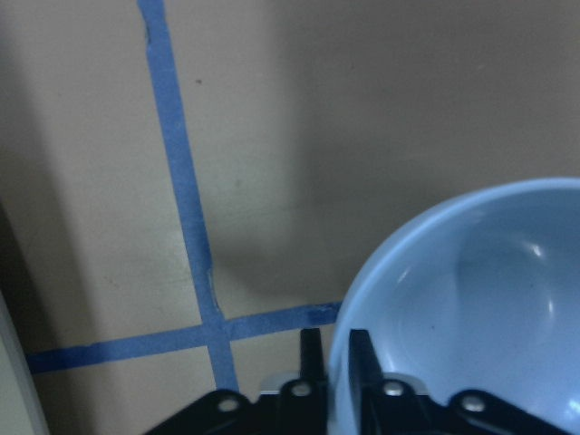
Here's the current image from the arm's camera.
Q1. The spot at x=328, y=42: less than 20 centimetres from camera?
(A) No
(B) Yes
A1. B

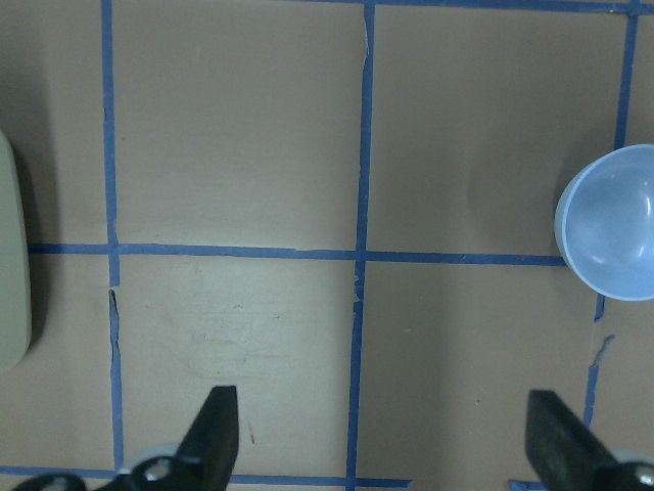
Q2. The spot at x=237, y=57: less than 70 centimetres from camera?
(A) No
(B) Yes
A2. B

